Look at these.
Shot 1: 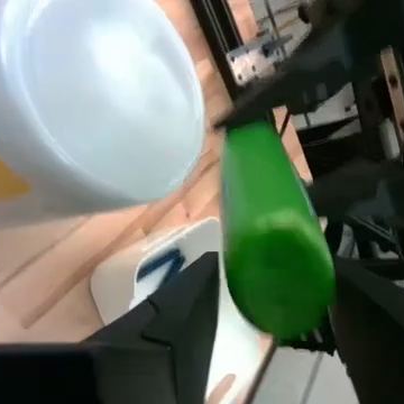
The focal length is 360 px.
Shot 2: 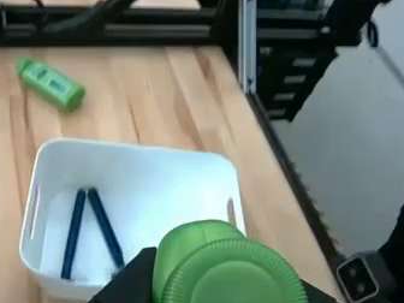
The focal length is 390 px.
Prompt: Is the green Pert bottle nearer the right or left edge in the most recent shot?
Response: left

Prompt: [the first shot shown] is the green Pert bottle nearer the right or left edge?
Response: right

